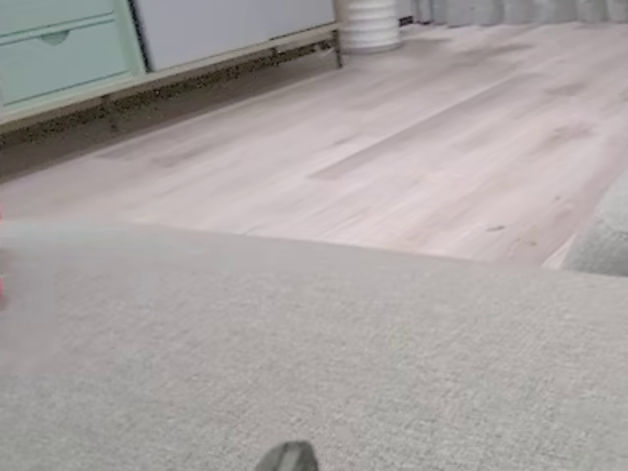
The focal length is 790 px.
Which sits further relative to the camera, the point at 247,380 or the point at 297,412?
the point at 247,380

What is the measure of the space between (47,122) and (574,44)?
1893 mm

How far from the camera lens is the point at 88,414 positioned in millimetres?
301

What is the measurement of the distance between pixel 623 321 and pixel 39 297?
11.18 inches

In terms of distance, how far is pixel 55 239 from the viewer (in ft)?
1.727

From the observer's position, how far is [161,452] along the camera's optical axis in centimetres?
26.6

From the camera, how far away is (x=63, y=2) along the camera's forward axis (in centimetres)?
230.8

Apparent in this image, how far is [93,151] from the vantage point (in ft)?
8.015

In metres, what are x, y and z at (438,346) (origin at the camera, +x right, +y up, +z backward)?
(0.048, -0.043, -0.307)

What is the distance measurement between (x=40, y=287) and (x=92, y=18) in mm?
2054

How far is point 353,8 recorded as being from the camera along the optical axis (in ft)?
11.019

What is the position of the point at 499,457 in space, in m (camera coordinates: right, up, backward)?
(0.055, -0.066, -0.228)

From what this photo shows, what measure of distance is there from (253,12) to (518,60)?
925 mm

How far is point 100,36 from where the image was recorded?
93.97 inches

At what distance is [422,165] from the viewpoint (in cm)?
188.6

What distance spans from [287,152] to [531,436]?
1.941 metres

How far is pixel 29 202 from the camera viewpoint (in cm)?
205.3

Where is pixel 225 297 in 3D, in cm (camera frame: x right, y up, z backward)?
(-4.1, -3.0, -39.0)

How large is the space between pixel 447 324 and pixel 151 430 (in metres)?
0.124
